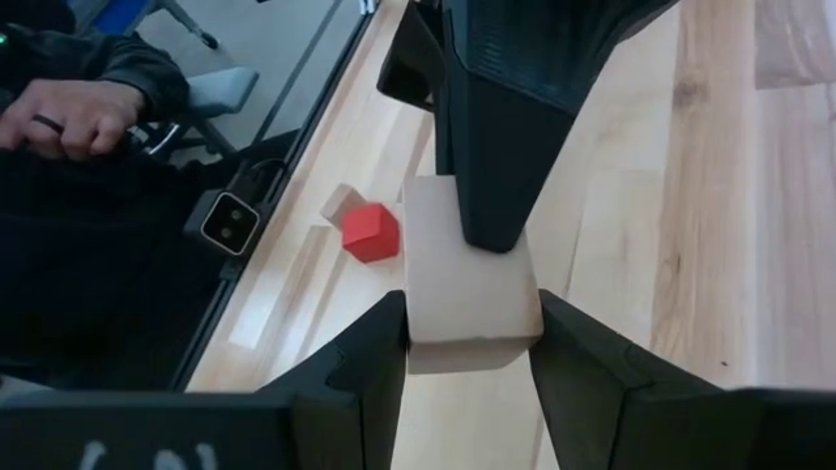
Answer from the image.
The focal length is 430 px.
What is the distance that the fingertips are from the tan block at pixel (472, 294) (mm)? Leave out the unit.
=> 17
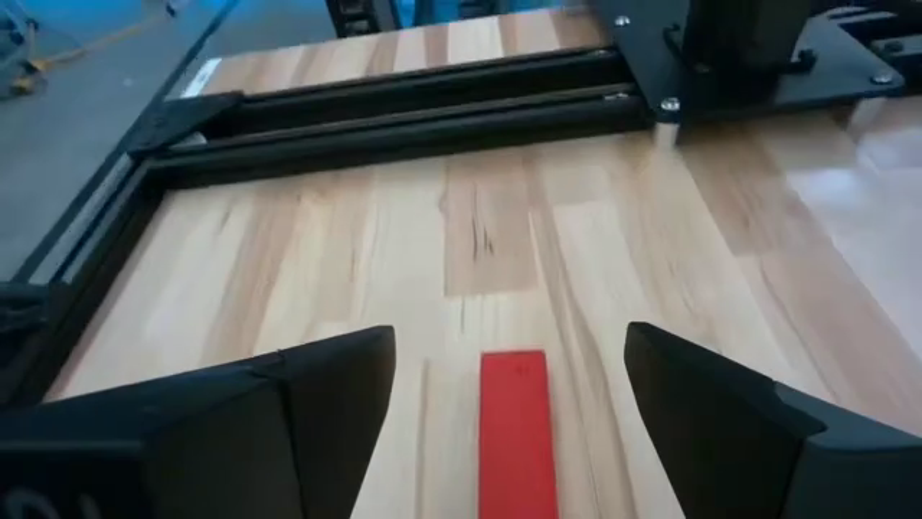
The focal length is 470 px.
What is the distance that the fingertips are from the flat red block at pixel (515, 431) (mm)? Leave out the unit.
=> 61
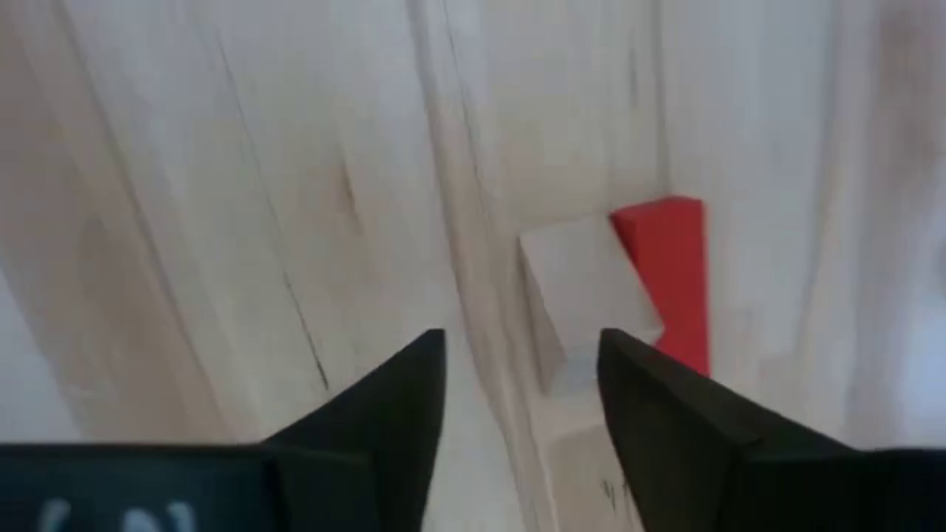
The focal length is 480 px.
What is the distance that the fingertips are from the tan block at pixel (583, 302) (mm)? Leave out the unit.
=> 34
